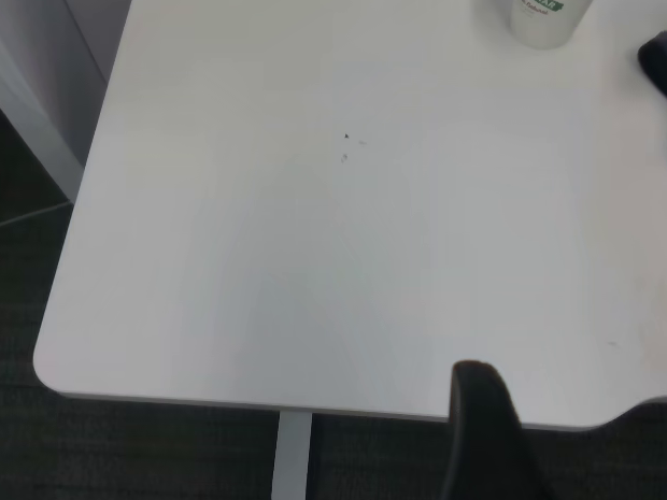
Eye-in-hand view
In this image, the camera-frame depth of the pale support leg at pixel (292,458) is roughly 131.5 cm.
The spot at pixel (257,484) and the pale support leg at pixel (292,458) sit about 8.3 cm from each other.
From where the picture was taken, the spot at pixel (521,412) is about 46.6 cm away.
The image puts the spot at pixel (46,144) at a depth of 62.4 cm.
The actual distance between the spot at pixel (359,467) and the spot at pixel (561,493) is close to 39.1 cm.
